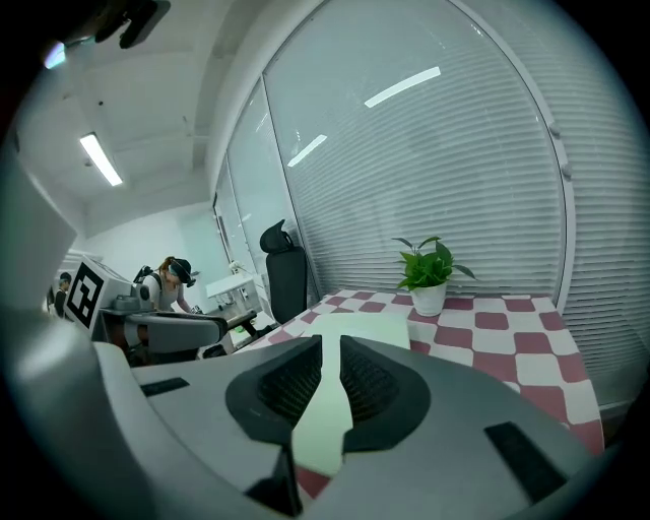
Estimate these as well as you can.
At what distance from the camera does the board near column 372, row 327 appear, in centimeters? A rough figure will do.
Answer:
31
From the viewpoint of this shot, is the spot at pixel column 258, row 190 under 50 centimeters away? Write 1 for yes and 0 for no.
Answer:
0
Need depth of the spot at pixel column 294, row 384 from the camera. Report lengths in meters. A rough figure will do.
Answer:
0.07
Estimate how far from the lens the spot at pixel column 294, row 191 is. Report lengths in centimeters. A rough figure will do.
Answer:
84
